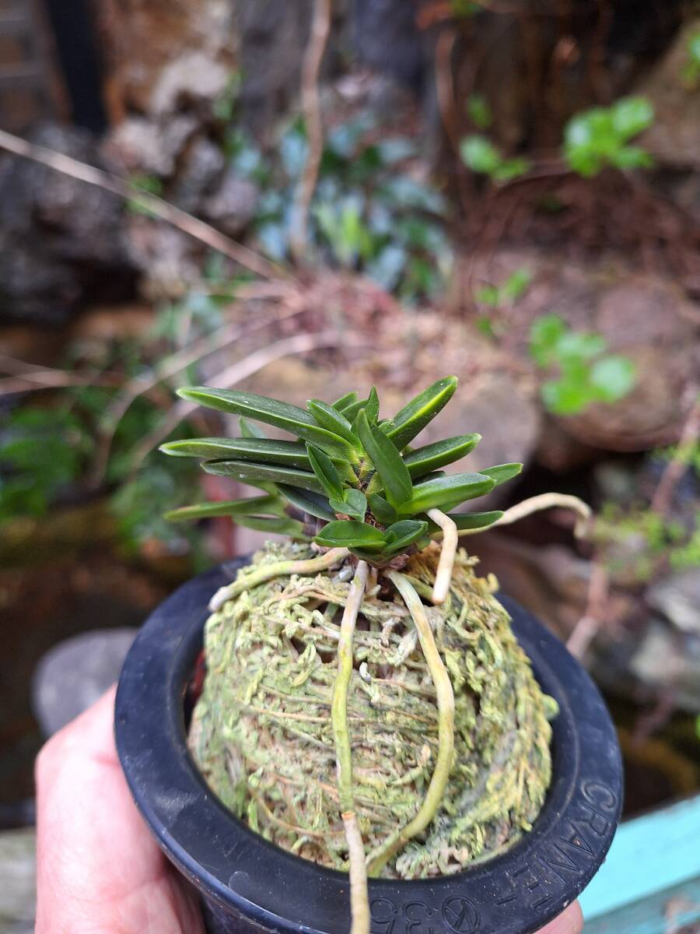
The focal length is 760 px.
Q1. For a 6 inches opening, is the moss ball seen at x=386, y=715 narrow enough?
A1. Yep

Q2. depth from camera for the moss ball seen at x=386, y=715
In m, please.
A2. 0.168 meters

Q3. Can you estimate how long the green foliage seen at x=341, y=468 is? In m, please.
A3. 0.079 meters

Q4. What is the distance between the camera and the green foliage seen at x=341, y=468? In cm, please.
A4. 17.0 centimeters

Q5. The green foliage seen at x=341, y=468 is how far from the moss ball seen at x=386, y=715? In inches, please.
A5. 2.2 inches

